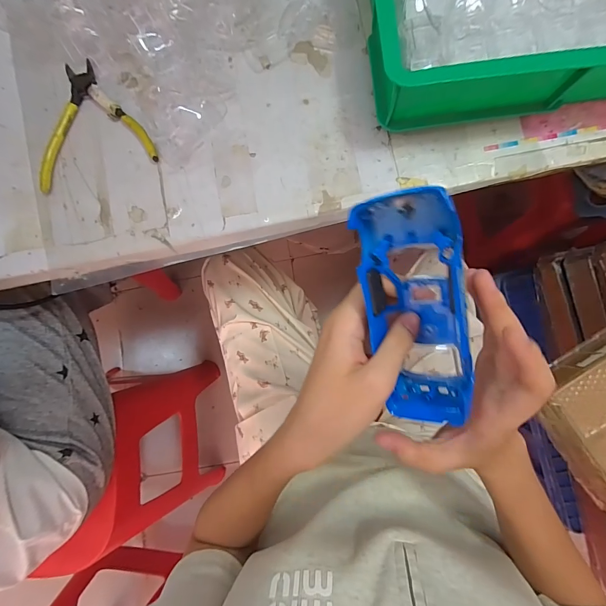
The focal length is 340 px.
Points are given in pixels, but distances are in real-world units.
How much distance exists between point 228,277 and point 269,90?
0.279 meters

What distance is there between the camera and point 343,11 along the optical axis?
14.85 inches

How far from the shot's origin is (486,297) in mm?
182

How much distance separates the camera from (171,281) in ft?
3.644

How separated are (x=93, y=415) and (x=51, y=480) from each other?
97 millimetres

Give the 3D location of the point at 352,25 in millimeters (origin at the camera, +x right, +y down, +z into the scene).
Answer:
(54, -306, 374)

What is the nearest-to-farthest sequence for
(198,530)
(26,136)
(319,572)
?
(319,572) → (198,530) → (26,136)

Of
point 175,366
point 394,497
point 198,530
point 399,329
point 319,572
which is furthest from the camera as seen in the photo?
point 175,366

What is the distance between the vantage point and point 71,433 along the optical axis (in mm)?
494

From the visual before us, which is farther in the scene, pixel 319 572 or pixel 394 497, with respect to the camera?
pixel 394 497

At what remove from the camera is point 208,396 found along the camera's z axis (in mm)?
1090

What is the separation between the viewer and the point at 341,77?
1.203 ft

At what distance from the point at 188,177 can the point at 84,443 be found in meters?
0.421

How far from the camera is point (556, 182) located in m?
0.648

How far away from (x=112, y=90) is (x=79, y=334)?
0.365m

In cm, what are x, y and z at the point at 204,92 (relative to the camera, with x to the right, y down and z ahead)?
(-10.8, -23.1, 37.2)

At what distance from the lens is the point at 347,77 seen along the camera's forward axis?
0.366 meters

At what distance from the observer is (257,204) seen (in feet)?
1.200

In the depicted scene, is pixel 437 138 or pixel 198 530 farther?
pixel 437 138

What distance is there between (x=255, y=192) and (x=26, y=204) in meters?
0.263

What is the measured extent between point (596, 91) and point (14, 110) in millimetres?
632

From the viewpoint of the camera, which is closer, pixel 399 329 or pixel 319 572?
pixel 399 329

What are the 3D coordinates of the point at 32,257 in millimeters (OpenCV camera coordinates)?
(-302, -51, 378)
